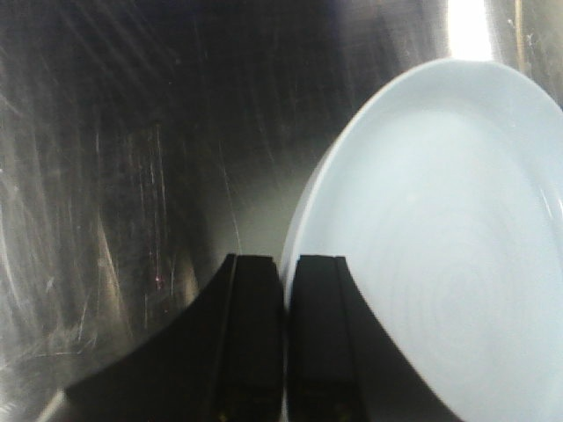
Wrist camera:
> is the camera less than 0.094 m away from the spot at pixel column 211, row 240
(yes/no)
No
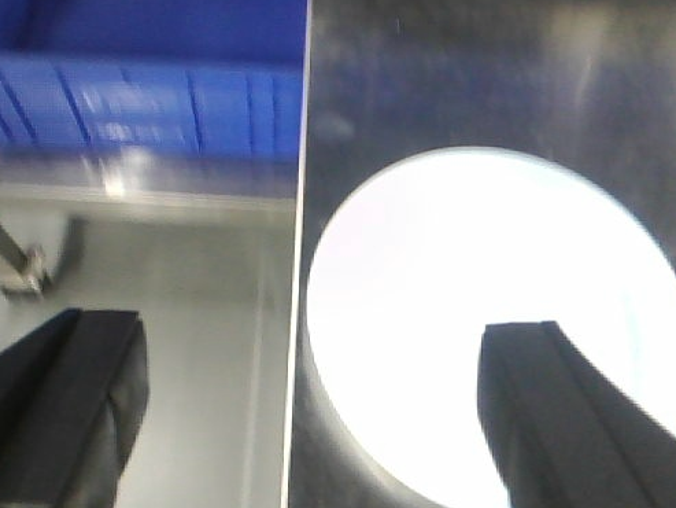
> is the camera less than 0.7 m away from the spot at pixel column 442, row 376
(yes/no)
Yes
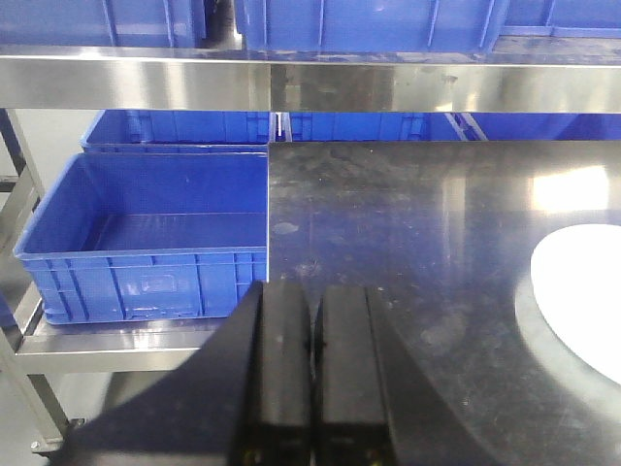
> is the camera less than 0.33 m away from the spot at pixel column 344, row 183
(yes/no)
No
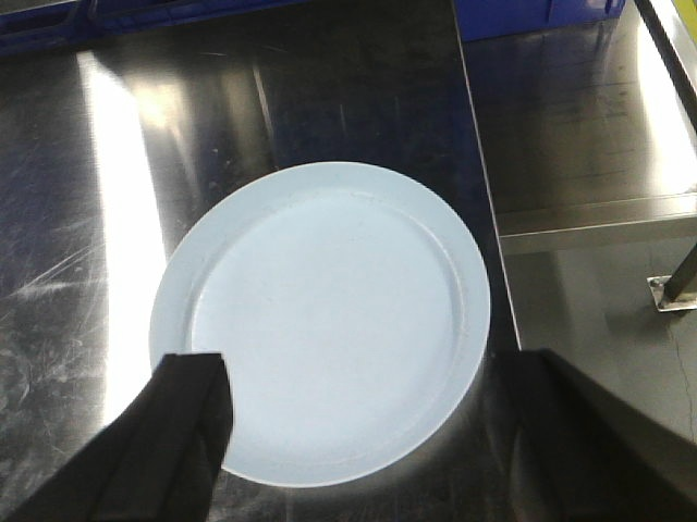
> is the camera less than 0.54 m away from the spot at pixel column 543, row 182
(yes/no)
No
